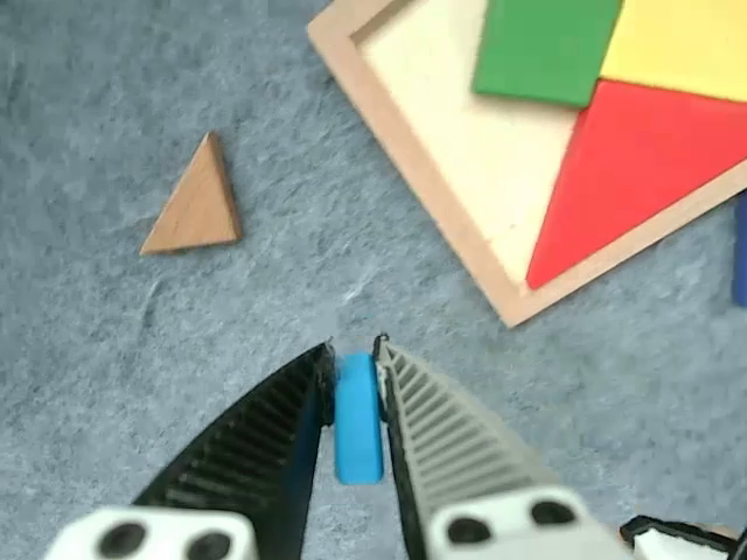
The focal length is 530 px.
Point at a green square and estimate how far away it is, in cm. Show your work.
Location: (547, 48)
Edge pixels: (481, 37), (604, 55)
Size in pixels = √((604 − 481)² + (55 − 37)²) = 124 px
True size ≈ 3.6 cm
Distance = focal length × true size / size in pixels = 530 × 3.6 / 124 = 15.4 cm
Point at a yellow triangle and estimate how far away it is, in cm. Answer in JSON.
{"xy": [689, 48], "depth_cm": 15.0}
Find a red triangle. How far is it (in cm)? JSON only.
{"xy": [636, 163], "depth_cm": 16.4}
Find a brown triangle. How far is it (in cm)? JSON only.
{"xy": [193, 210], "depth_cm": 17.2}
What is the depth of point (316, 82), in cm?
16.3
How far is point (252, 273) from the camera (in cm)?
19.2
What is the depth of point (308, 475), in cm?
10.6
